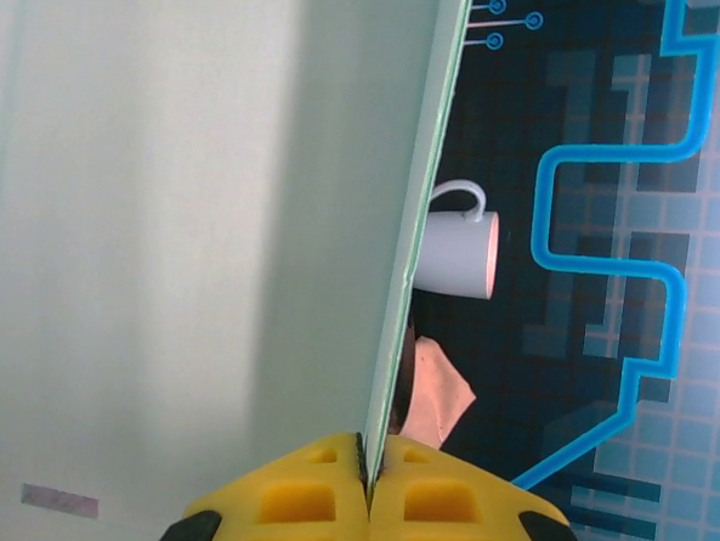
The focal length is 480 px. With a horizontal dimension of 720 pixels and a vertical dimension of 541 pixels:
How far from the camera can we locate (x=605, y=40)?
0.484 meters

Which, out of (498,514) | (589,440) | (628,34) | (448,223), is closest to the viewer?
(498,514)

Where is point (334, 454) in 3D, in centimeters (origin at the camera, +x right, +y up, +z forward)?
(-0.4, -3.1, 8.0)

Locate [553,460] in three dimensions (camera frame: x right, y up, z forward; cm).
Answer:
(21.7, -21.3, 52.6)

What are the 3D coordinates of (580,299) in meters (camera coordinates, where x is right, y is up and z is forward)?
(0.237, -0.031, 0.507)

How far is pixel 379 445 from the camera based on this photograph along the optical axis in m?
0.077

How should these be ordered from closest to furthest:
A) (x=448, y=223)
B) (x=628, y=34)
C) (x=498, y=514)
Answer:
(x=498, y=514)
(x=448, y=223)
(x=628, y=34)

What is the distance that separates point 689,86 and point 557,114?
0.120 m

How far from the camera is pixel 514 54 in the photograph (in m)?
0.512

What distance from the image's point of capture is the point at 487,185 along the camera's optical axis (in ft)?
1.740

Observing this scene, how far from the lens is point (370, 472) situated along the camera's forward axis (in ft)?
0.237

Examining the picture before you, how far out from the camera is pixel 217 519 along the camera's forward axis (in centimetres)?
6.0

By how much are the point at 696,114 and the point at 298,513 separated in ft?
1.809

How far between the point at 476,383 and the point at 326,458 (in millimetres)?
500

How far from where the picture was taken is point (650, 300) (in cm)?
48.5

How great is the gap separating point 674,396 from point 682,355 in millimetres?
44

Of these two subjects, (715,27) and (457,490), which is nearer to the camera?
(457,490)

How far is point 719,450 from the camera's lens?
18.62 inches

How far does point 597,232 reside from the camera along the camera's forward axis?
0.497 metres

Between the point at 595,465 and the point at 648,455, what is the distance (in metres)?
0.054

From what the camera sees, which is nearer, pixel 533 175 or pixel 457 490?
pixel 457 490

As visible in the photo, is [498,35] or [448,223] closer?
[448,223]

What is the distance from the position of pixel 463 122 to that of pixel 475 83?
43 millimetres
